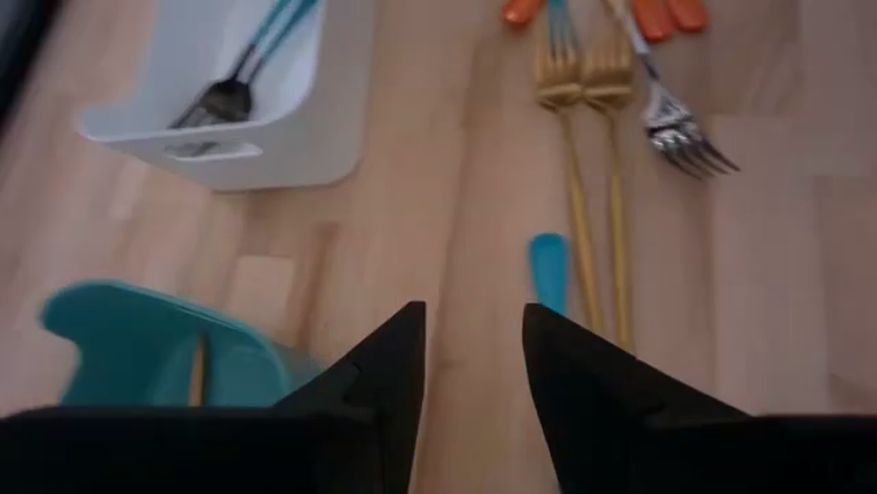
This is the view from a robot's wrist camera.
Question: From the tips of the fingers, how far forward along the approach axis is the blue handle at <550, 247>, in millimetres?
Answer: 130 mm.

Question: From the wrist camera, does the silver fork at <677, 137> show up left or right of the gripper?
Answer: Right.

Question: Which is more near to the fingers, the gold utensil at <558, 76> or the gold handle at <585, 262>?
Answer: The gold handle.

Question: Report the depth value at the silver fork at <677, 137>. Measure in millimetres.
Answer: 244 mm.

Question: Am I to the right of the blue handle at <550, 247>, meaning I should slide left? (yes/no)
Answer: No.

